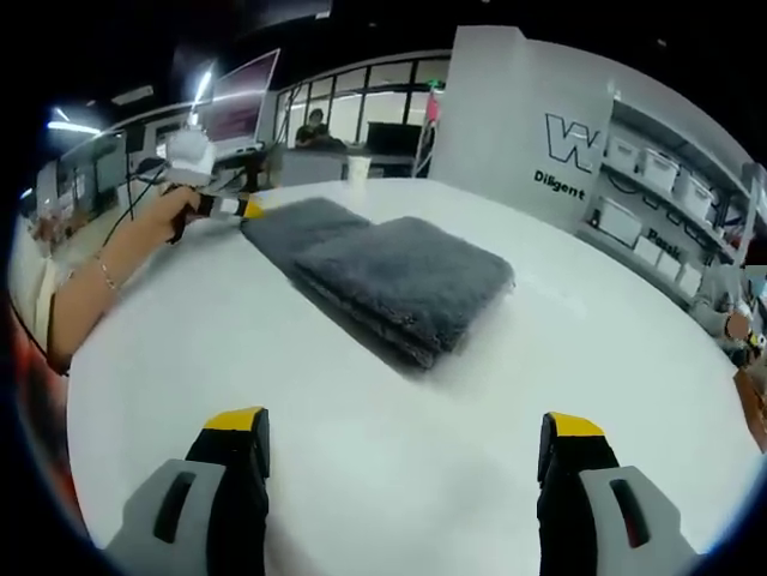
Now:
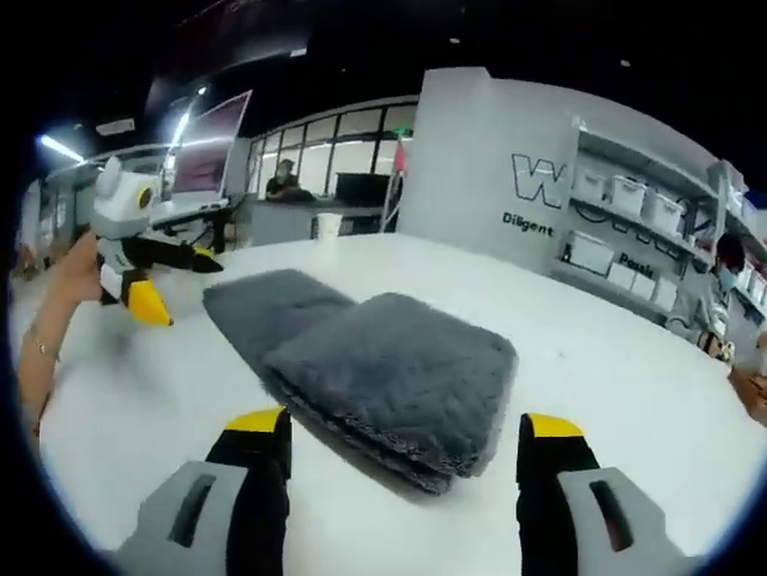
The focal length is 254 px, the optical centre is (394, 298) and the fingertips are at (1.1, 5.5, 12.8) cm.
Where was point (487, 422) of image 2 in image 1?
[475, 312]
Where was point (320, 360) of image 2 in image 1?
[342, 257]
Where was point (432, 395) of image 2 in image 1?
[430, 285]
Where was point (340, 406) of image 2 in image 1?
[354, 288]
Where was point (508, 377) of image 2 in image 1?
[501, 288]
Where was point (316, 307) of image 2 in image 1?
[342, 228]
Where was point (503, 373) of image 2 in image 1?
[498, 285]
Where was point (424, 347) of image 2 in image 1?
[431, 256]
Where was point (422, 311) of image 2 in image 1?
[435, 232]
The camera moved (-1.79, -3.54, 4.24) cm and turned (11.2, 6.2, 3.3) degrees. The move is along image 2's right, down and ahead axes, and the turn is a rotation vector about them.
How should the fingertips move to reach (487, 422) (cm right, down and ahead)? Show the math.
In image 1: (475, 312)
Lens distortion: too large to triangulate
Depth by eye ≈ 13.8 cm
Right of the camera ≈ 5.8 cm
Down from the camera ≈ 7.7 cm
Offset = (right, down, depth) − fingertips = (5.8, 7.7, 13.8) − (1.1, 5.5, 12.8) = (4.7, 2.2, 1.0) cm
Would the fingertips close on that exact spot? no
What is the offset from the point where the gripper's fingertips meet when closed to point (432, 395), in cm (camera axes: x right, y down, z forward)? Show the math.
In image 1: (430, 285)
Lens distortion: too large to triangulate
Depth by eye ≈ 15.8 cm
Right of the camera ≈ 2.4 cm
Down from the camera ≈ 6.4 cm
Offset = (right, down, depth) − fingertips = (2.4, 6.4, 15.8) − (1.1, 5.5, 12.8) = (1.3, 0.9, 3.0) cm
Would the fingertips close on that exact spot? no
